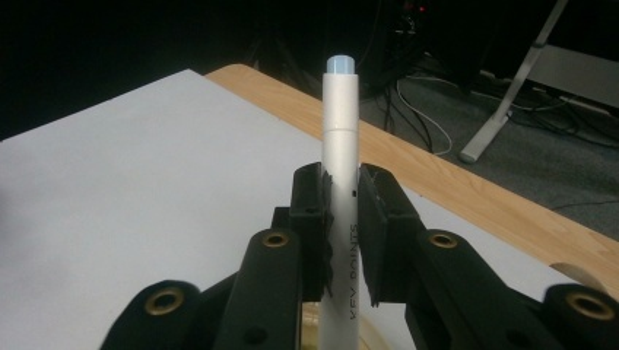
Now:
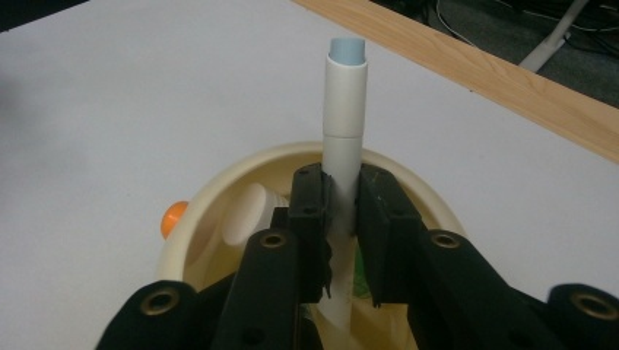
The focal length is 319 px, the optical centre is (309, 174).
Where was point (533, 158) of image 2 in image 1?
hidden
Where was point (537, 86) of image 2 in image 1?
[477, 186]
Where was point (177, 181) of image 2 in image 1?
hidden
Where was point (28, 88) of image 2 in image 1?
[18, 199]
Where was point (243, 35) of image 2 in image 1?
[222, 144]
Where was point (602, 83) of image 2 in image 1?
[544, 155]
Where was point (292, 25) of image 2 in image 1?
[267, 134]
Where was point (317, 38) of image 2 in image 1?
[288, 147]
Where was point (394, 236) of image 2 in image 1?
on the gripper
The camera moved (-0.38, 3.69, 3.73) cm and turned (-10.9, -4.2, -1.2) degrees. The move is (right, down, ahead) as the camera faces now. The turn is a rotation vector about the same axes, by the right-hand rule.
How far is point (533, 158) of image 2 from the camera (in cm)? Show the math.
Match in image 1: hidden, so can't triangulate
Depth by eye ≈ 23.6 cm
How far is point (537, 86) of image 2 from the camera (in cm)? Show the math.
Match in image 1: (477, 186)
Lens distortion: small
Corrected for the turn = (477, 186) rotated by (10.9, 4.2, 1.2) degrees = (510, 128)
Parallax in y = 128 - 86 = 42 px
Pixels from centre = 128 - 174 = -46 px
Depth = (focal length * move down - pixels from centre * move ahead) / parallax = (319 * 3.69 - (-46) * 3.73) / 42 = (1177.11 - (-171.58)) / 42 = 1348.69 / 42 = 32.1 cm
